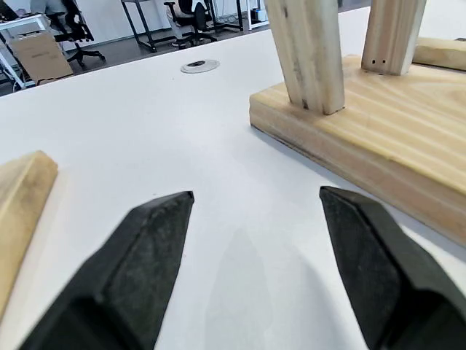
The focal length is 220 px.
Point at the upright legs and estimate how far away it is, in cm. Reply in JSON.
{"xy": [306, 51], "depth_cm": 13.4}
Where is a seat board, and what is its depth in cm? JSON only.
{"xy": [378, 139], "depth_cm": 12.9}
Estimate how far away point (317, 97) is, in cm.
15.1
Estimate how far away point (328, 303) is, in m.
0.097
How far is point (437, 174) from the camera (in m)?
0.106
